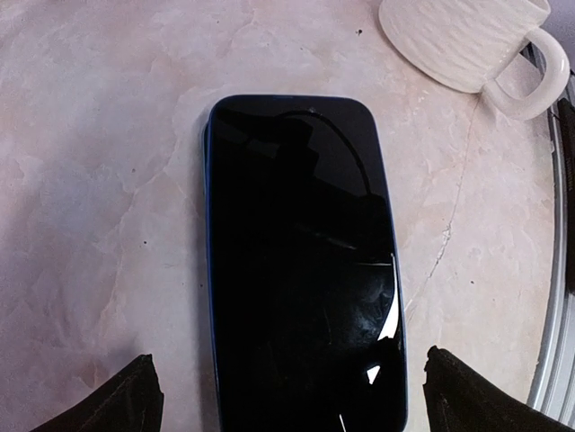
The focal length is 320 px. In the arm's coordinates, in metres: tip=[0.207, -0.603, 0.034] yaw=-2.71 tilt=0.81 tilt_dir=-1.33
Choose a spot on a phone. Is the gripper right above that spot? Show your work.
Phone: at (308, 333)
Where the gripper would land: (284, 367)
Error right in the image ≈ 0.010 m
Error up in the image ≈ 0.013 m
Image right, in the arm's axes = (cos(yaw), sin(yaw)) = (cos(-2.71), sin(-2.71)) = (-0.908, -0.418)
Image up, in the arm's axes = (-sin(yaw), cos(yaw)) = (0.418, -0.908)
Move = error right · image right + error up · image up = 0.010 · (-0.908, -0.418) + 0.013 · (0.418, -0.908) = (-0.004, -0.016) m
Goal = tip + move = (0.207, -0.603) + (-0.004, -0.016) = (0.203, -0.619) m
Length of the move = √((-0.004)² + (-0.016)²) = 0.016 m
Lined up (within 0.02 m)? 0.016 < 0.02, so yes
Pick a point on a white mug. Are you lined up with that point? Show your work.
White mug: at (462, 42)
Where the gripper would land: (284, 367)
Error right in the image ≈ 0.101 m
Error up in the image ≈ 0.159 m
Image right, in the arm's axes = (cos(yaw), sin(yaw)) = (cos(-2.71), sin(-2.71)) = (-0.908, -0.418)
Image up, in the arm's axes = (-sin(yaw), cos(yaw)) = (0.418, -0.908)
Move = error right · image right + error up · image up = 0.101 · (-0.908, -0.418) + 0.159 · (0.418, -0.908) = (-0.025, -0.187) m
Goal = tip + move = (0.207, -0.603) + (-0.025, -0.187) = (0.182, -0.790) m
Length of the move = √((-0.025)² + (-0.187)²) = 0.189 m
Lined up (within 0.02 m)? 0.189 ≥ 0.02, so no
